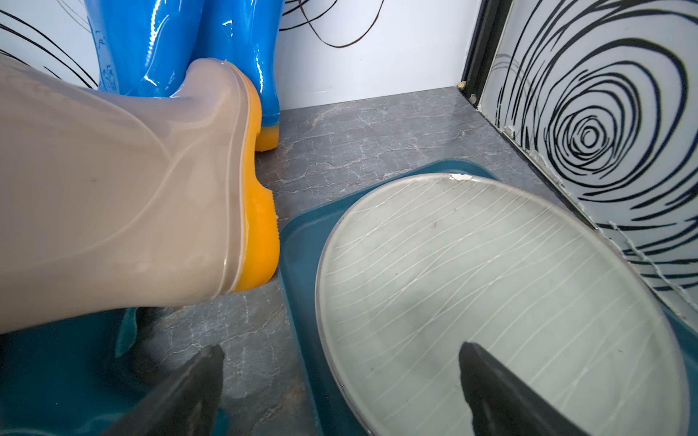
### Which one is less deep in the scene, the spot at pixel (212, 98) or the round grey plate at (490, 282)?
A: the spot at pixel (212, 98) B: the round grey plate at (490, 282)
B

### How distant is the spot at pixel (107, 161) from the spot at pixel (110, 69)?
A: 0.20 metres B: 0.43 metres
A

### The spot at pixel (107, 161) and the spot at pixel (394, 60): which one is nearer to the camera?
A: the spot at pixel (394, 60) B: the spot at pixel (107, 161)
B

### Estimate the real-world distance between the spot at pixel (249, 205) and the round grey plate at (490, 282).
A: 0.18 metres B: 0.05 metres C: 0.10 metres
A

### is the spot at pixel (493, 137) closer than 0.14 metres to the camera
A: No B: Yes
A

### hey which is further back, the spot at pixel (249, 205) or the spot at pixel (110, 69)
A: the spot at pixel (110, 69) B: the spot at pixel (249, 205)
A

